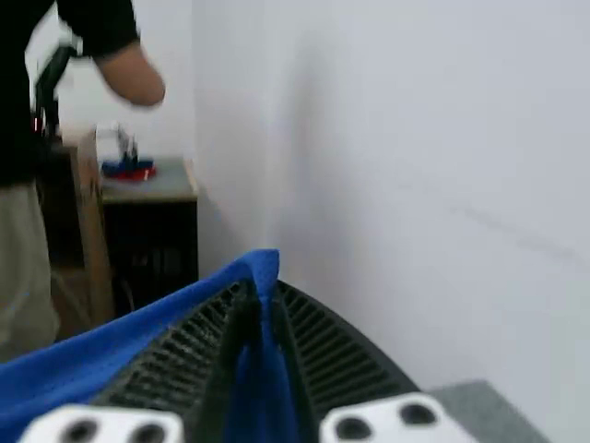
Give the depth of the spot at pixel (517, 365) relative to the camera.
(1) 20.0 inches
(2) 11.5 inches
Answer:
(1)
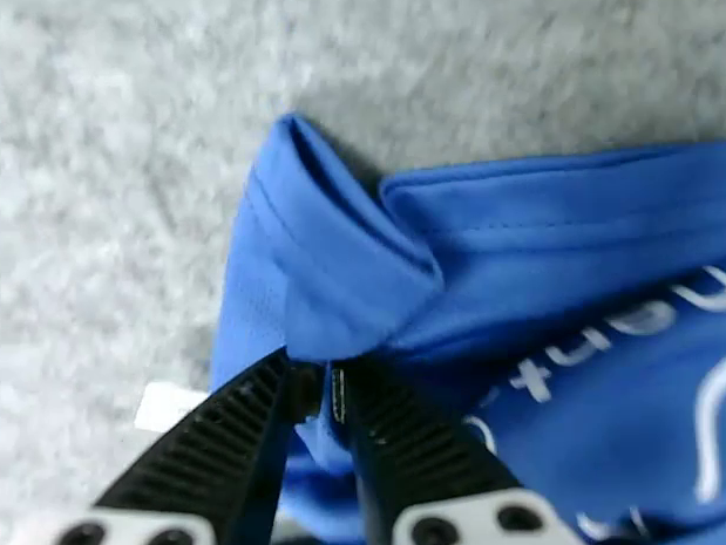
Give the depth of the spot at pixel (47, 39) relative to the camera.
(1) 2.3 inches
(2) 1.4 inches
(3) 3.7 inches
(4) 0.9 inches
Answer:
(3)
